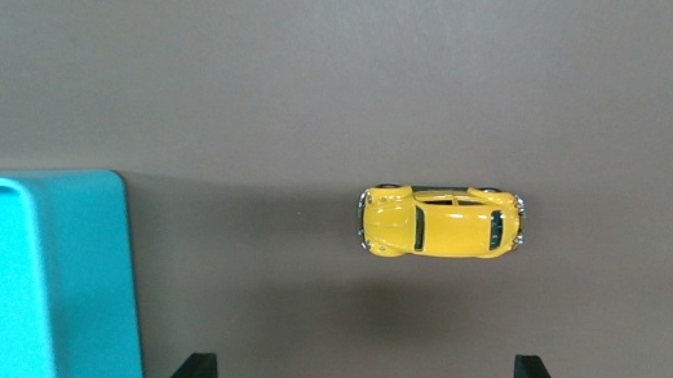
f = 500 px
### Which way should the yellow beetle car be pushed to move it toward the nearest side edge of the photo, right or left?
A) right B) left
A

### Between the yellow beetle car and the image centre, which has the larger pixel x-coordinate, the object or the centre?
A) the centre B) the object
B

